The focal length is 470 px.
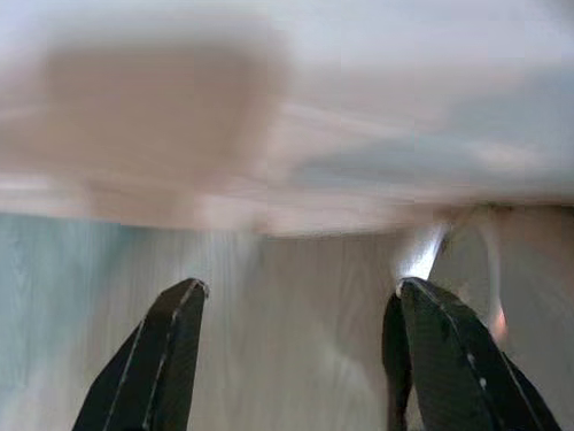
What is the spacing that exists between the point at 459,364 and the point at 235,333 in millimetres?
460

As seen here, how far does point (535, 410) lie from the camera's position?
2.88 inches

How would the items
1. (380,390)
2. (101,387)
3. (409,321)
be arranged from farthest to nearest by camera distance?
(380,390), (409,321), (101,387)

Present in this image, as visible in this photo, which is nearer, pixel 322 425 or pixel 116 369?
pixel 116 369

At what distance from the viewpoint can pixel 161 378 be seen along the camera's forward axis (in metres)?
0.07

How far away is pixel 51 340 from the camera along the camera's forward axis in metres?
0.53

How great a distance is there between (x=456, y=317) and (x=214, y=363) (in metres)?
0.47

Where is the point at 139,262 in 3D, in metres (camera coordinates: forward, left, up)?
(0.530, 0.168, -0.054)

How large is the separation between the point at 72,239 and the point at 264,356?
258mm

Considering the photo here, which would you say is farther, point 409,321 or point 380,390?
point 380,390

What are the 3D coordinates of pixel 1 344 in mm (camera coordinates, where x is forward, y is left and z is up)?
(536, 335, -151)

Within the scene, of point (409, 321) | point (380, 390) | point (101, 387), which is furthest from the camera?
point (380, 390)

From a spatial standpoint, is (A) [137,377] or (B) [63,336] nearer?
(A) [137,377]

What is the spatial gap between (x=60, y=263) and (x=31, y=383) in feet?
0.47

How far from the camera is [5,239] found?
540mm

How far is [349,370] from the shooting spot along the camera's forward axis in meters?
0.51

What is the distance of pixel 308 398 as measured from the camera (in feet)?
1.68

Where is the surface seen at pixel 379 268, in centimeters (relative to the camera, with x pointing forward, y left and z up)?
(51.0, -9.9, -5.7)

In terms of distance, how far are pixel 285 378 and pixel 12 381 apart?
1.050 ft

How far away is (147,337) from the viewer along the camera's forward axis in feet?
0.27

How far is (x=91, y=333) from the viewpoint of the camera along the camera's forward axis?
529 mm

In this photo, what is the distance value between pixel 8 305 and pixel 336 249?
0.39 meters

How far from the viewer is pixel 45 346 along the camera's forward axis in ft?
1.75
